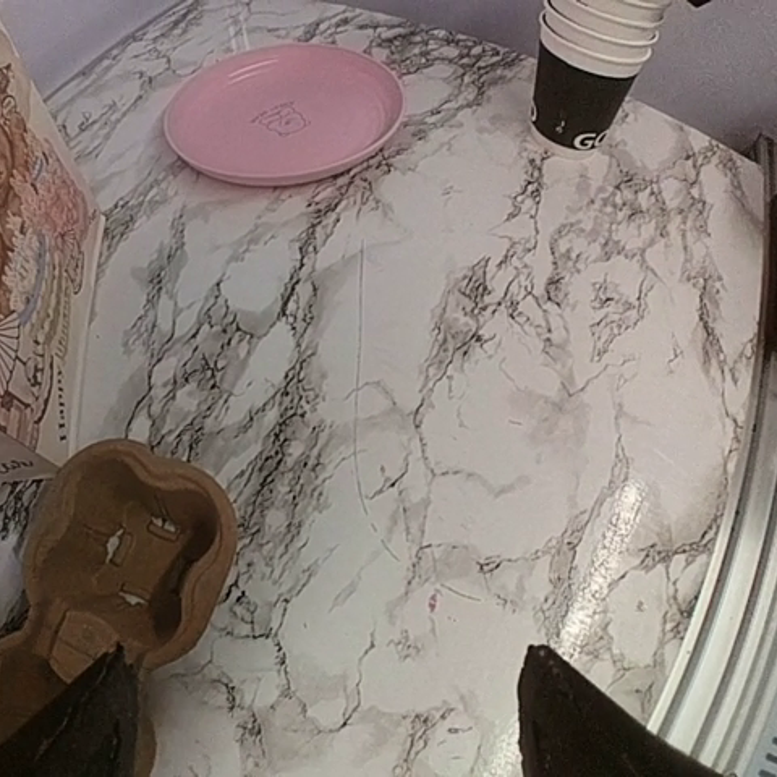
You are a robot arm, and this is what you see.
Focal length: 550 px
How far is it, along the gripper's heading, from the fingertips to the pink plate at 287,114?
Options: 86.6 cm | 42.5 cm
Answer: 42.5 cm
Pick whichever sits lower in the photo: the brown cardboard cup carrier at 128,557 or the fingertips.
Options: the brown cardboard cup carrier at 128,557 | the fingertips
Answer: the fingertips
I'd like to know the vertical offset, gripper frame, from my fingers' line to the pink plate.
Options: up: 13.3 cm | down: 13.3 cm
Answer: up: 13.3 cm
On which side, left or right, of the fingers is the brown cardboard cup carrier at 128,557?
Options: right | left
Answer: left
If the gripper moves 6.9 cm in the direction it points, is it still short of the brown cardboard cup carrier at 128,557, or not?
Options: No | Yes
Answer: Yes
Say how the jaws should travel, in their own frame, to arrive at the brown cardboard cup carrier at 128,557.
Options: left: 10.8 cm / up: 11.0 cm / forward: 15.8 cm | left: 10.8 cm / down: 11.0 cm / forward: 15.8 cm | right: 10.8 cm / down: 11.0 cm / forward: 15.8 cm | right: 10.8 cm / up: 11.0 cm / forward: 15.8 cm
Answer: left: 10.8 cm / down: 11.0 cm / forward: 15.8 cm
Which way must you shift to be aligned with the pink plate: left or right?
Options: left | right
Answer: left
